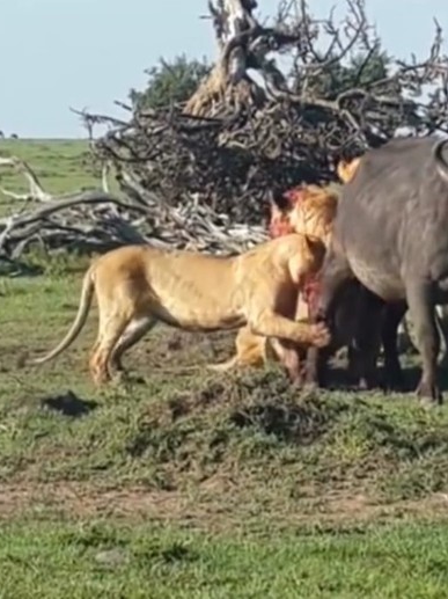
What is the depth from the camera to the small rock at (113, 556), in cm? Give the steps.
Edge pixels: (94, 559), (127, 555)
Actual size parallel to the image plane ≈ 12.1 cm
Apparent size = √((127 - 94)² + (559 - 555)²) = 33 px
Focal length ≈ 2080 px
Distance from the camera = focal length × actual size / apparent size = 2080 × 12.1 / 33 = 762.7 cm
